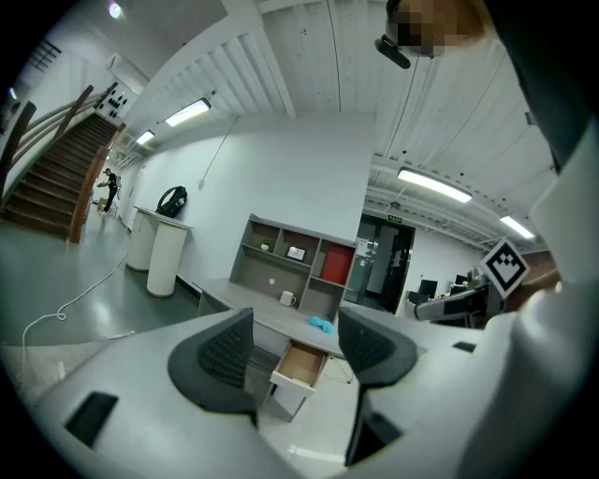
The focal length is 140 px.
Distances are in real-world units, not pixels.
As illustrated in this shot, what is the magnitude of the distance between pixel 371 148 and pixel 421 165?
131.2 cm

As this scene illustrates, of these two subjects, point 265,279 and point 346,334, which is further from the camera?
point 265,279

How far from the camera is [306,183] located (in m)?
1.239

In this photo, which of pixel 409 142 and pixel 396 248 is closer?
pixel 409 142

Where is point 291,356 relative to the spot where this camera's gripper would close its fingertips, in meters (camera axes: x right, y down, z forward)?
(-0.048, 0.559, 0.497)

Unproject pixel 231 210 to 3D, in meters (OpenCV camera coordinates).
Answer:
(-0.707, -0.301, 1.384)

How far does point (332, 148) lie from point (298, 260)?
1.144 meters

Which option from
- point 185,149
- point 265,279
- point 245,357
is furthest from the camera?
point 185,149

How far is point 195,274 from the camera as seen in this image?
136.7cm

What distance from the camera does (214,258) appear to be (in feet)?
4.368

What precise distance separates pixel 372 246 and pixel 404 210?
125.2cm

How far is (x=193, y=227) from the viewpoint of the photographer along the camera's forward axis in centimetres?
136.3

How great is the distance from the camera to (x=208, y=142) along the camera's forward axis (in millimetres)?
1789

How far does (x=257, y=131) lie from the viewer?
155.1 centimetres

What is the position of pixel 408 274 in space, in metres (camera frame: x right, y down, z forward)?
(2.847, 0.937, 3.101)

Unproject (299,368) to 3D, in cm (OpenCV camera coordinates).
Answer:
(-0.1, 64.8, 56.2)

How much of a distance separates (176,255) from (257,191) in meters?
1.071

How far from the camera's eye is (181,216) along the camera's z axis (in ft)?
5.226

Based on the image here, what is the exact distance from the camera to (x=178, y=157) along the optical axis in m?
1.944

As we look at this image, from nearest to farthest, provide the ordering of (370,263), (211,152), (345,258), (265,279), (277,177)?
(345,258), (265,279), (277,177), (211,152), (370,263)

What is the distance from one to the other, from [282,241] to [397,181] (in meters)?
2.527

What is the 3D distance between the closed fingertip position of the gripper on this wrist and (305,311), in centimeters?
101.6

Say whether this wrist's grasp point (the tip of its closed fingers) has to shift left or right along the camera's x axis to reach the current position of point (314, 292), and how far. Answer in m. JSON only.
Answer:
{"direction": "right", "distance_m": 0.113}

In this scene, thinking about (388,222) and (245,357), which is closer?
(245,357)

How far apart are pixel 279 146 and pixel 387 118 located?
1.359 m

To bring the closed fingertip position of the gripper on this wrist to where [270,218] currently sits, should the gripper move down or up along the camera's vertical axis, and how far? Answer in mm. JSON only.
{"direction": "up", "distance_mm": 237}

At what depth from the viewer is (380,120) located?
1288 millimetres
